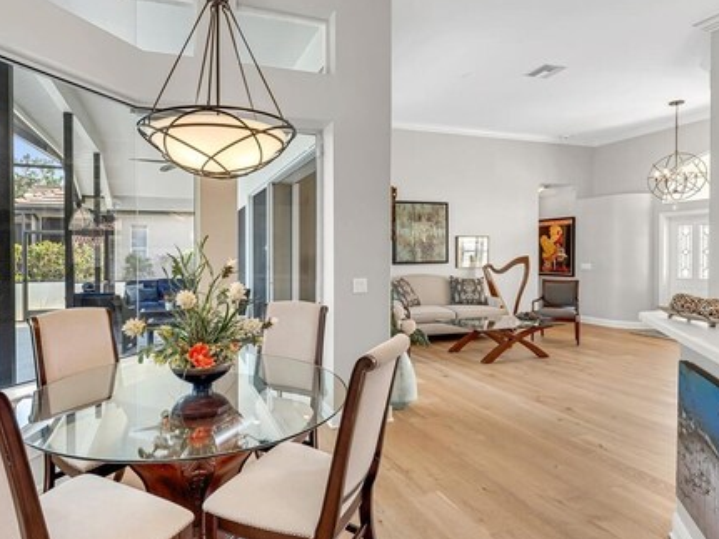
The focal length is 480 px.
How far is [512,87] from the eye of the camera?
612cm

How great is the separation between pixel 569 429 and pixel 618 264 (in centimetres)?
575

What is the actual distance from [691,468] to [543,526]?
70 cm

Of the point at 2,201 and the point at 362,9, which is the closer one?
the point at 2,201

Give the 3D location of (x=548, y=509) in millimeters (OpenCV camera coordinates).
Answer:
(956, 1246, 2619)

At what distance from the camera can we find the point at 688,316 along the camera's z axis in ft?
7.45

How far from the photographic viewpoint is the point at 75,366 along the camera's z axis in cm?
233

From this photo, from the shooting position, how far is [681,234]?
8.36 metres

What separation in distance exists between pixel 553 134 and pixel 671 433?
6057 mm

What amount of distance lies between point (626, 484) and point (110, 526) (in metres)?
2.79

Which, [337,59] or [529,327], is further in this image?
[529,327]

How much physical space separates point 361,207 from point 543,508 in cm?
218

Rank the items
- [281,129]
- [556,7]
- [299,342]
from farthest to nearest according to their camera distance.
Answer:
[556,7] > [299,342] > [281,129]

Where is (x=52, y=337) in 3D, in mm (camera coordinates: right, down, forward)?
(-1548, 345, 2221)

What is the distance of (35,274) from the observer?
2.67 metres

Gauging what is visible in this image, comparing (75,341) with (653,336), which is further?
(653,336)

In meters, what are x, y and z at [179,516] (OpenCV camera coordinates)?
(-0.58, 0.79, 1.47)

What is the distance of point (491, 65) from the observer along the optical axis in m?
5.42

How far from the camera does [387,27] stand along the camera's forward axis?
367 centimetres

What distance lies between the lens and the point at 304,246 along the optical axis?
4.02 meters

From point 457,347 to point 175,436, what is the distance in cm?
534

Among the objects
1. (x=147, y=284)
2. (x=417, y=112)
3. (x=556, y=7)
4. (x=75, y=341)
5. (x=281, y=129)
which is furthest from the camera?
(x=417, y=112)

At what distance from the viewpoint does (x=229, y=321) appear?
76.9 inches
